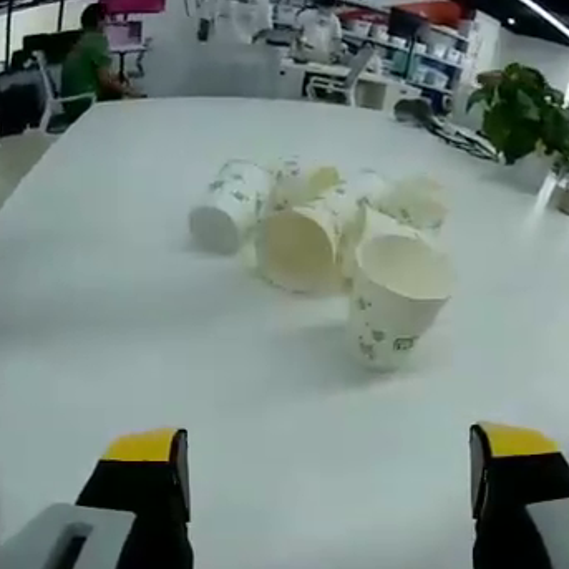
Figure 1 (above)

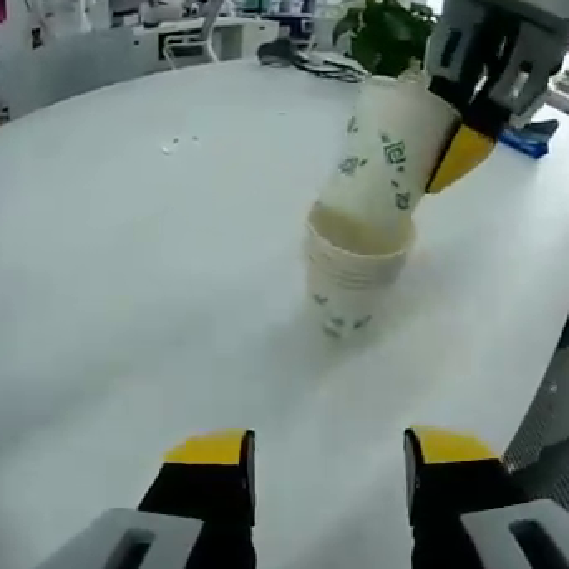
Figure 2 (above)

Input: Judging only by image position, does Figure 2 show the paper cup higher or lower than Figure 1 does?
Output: higher
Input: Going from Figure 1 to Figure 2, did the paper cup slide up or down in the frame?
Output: up
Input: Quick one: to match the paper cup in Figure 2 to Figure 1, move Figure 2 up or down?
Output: down
